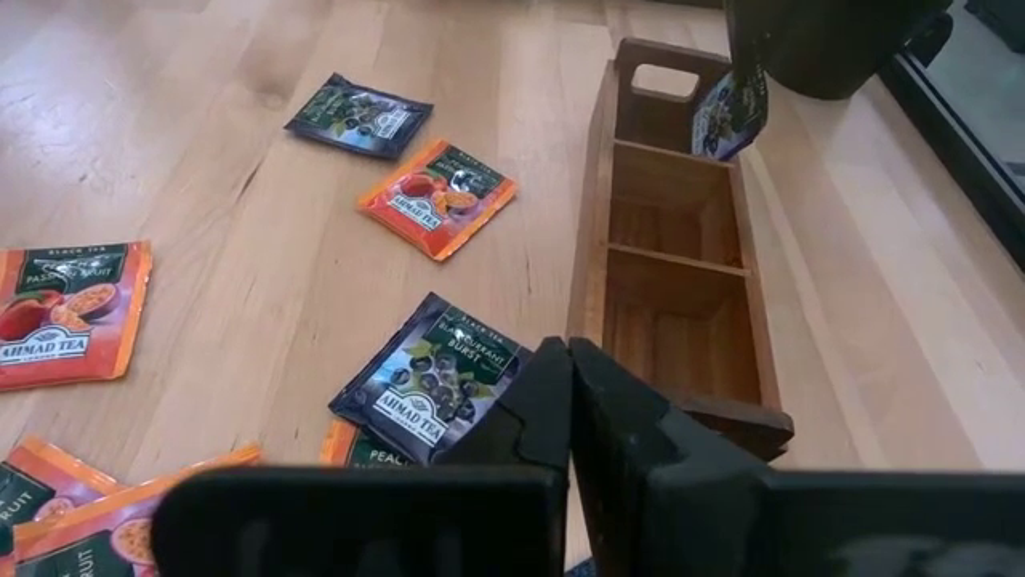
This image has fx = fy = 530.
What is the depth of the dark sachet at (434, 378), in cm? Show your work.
Physical size ≈ 7.2 cm
Endpoints: (381, 438), (483, 325)
Apparent size = √((483 - 381)² + (438 - 325)²) = 152 px
Distance = focal length × physical size / apparent size = 530 × 7.2 / 152 = 25.1 cm
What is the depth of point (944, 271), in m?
0.322
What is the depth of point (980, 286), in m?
0.317
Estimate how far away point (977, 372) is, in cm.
27.8
